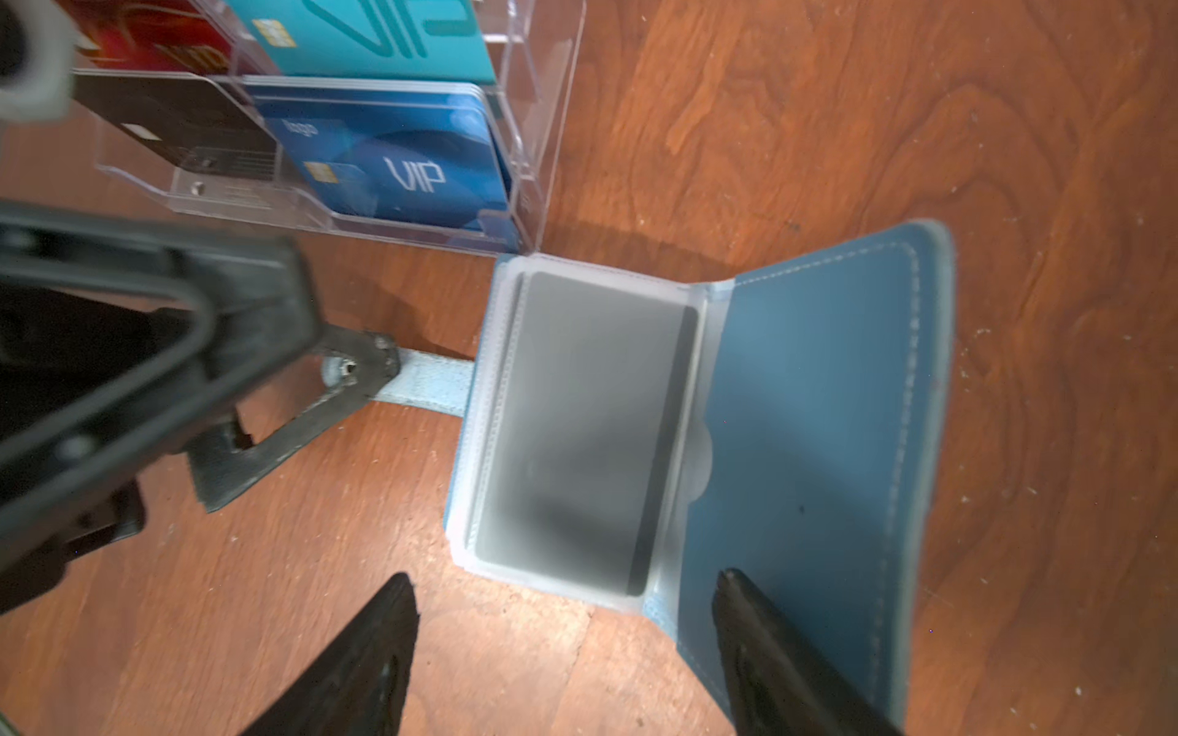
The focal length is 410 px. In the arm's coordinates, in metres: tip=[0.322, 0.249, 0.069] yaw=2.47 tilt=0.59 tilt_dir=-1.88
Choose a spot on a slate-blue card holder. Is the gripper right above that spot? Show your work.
Slate-blue card holder: at (816, 414)
Spot straight below the gripper: (584, 546)
Offset right in the image ≈ 0.053 m
Offset up in the image ≈ 0.040 m
Image right, in the arm's axes = (cos(yaw), sin(yaw)) = (cos(2.47), sin(2.47)) = (-0.783, 0.622)
Image up, in the arm's axes = (-sin(yaw), cos(yaw)) = (-0.622, -0.783)
Move = offset right × image right + offset up × image up = 0.053 × (-0.783, 0.622) + 0.040 × (-0.622, -0.783) = (-0.066, 0.002) m
New position = tip + move = (0.322, 0.249) + (-0.066, 0.002) = (0.256, 0.251) m
Length of the move = √((-0.066)² + 0.002²) = 0.066 m
Lined up (within 0.02 m)? 0.066 ≥ 0.02, so no
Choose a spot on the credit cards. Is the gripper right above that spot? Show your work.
Credit cards: at (388, 157)
Spot straight below the gripper: (584, 546)
Offset right in the image ≈ -0.068 m
Offset up in the image ≈ 0.119 m
Image right, in the arm's axes = (cos(yaw), sin(yaw)) = (cos(2.47), sin(2.47)) = (-0.783, 0.622)
Image up, in the arm's axes = (-sin(yaw), cos(yaw)) = (-0.622, -0.783)
Move = offset right × image right + offset up × image up = -0.068 × (-0.783, 0.622) + 0.119 × (-0.622, -0.783) = (-0.021, -0.135) m
New position = tip + move = (0.322, 0.249) + (-0.021, -0.135) = (0.301, 0.114) m
Length of the move = √((-0.021)² + (-0.135)²) = 0.137 m
Lined up (within 0.02 m)? 0.137 ≥ 0.02, so no
